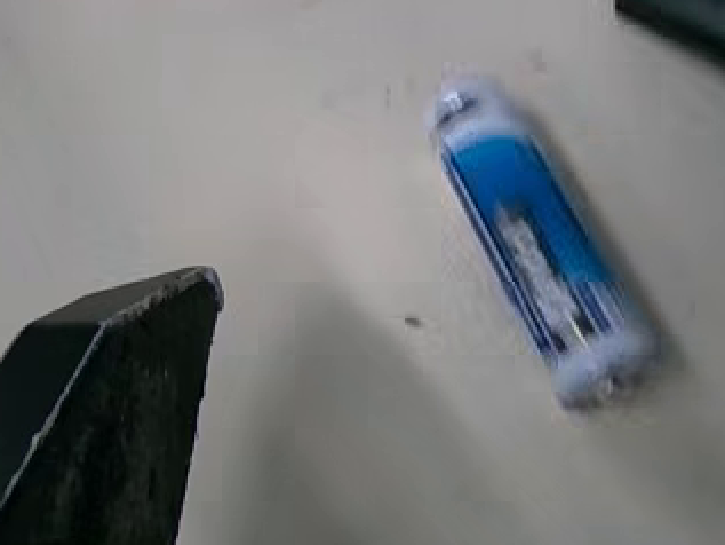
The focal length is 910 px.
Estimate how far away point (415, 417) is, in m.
0.113
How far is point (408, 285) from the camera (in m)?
0.124
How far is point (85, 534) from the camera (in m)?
0.065
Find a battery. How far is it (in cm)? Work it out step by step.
Pixel: (543, 248)
Edges: (489, 262), (583, 214)
Apparent span = sqrt((583 - 489)**2 + (262 - 214)**2) = 106 px
True span ~ 1.5 cm
Depth = focal length * true span / apparent span = 910 * 1.5 / 106 = 12.9 cm
